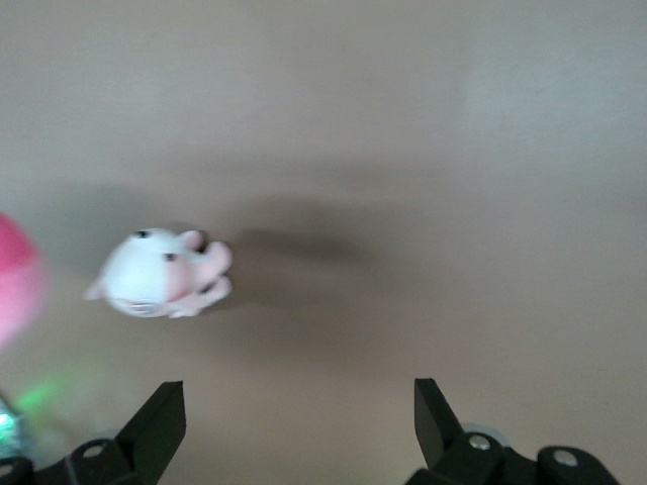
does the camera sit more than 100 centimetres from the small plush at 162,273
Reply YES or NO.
NO.
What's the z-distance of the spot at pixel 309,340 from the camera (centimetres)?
60.1 centimetres.
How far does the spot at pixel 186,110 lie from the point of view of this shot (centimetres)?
56.3 centimetres.
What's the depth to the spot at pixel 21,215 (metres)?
0.722 metres.
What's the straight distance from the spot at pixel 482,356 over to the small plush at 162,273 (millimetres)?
430 millimetres.
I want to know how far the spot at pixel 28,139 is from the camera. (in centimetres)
66.9 centimetres.
